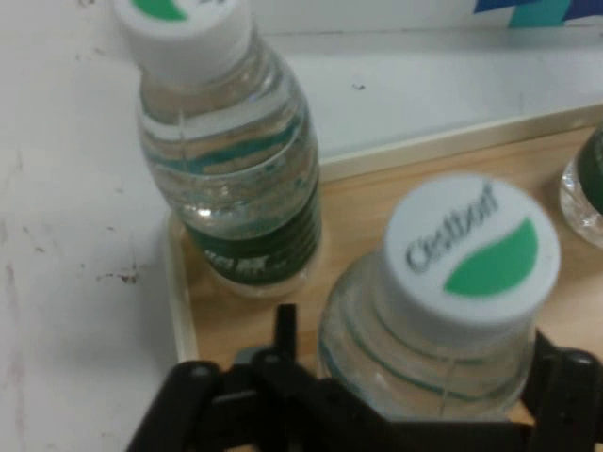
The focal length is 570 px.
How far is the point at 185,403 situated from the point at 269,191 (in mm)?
92

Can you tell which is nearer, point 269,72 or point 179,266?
point 269,72

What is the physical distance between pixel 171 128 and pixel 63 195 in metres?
0.195

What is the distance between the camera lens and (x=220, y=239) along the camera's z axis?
0.217m

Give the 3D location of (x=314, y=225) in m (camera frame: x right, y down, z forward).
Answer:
(0.005, 0.000, 0.252)

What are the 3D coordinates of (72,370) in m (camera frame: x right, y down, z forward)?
(-0.117, 0.074, 0.294)

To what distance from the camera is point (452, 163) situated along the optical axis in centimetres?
32.4

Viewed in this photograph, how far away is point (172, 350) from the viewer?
0.295m

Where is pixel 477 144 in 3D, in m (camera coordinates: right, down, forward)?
(0.099, -0.046, 0.325)

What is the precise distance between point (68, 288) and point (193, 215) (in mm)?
143

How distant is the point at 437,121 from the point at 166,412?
0.875 feet

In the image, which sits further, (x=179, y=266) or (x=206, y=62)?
(x=179, y=266)

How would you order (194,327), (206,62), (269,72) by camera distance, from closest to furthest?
(206,62) < (269,72) < (194,327)

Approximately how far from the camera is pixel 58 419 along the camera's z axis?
285 mm

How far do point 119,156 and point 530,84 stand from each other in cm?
24.9

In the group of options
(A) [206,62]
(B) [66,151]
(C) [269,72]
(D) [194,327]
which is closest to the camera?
(A) [206,62]

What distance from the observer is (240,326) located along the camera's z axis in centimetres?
29.6

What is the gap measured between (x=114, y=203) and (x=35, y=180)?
0.167 feet

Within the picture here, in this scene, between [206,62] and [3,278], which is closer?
[206,62]

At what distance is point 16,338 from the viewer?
0.988ft

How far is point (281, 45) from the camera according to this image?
36.3 cm

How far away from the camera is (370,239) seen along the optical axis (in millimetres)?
310

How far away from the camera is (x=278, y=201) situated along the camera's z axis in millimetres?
202
